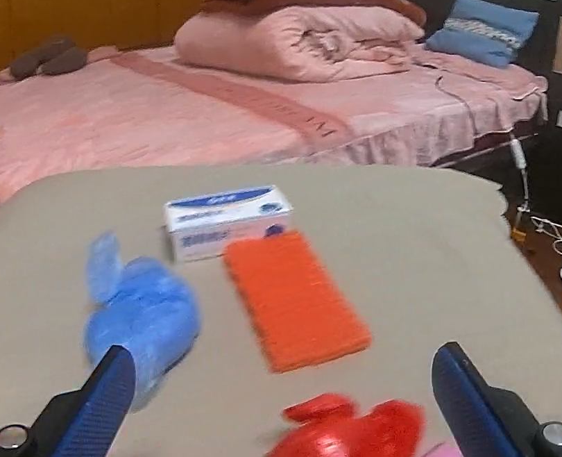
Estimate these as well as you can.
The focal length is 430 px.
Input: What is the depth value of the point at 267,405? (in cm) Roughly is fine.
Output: About 23 cm
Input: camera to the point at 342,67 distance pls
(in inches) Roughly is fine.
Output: About 47 in
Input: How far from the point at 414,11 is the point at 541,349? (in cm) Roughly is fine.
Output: About 140 cm
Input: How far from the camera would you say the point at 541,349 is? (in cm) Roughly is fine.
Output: About 26 cm
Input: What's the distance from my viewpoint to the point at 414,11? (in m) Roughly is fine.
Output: About 1.32 m
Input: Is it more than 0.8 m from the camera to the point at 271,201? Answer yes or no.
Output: No
